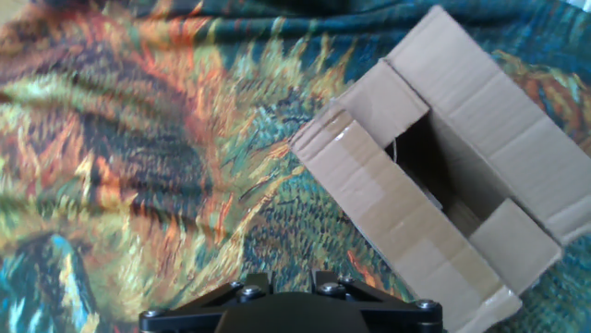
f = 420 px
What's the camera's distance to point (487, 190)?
373 mm
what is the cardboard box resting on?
the box is on a multicolored patterned cloth.
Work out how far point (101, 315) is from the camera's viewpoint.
476 mm
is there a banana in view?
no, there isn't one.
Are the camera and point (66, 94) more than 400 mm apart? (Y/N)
Y
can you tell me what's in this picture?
an open cardboard box sits on a colorful, painterly patterned cloth, with a dark gripper poking in at the bottom edge.
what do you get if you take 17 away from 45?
45 minus 17 is 28.
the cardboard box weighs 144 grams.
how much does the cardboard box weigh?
it weighs 144 grams.
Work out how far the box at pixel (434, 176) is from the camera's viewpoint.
468 mm
